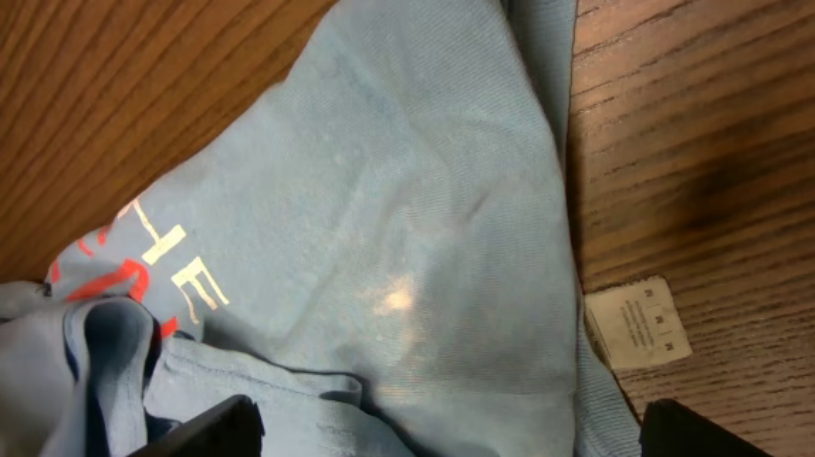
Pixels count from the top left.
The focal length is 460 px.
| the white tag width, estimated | 0.026 m |
